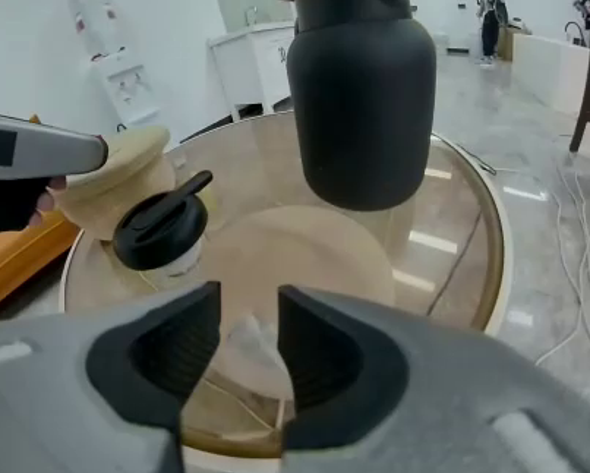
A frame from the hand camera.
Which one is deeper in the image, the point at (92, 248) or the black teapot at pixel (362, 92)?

The point at (92, 248)

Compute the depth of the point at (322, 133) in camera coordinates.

Roughly 170 millimetres

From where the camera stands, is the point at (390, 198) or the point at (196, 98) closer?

The point at (390, 198)

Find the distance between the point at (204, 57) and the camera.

Roughly 1324 millimetres

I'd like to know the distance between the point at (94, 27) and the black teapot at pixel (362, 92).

Roughly 1529 millimetres

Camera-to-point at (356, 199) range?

Roughly 202 millimetres

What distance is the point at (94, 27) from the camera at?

Roughly 514 millimetres

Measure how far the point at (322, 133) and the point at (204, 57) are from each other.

Roughly 1947 millimetres

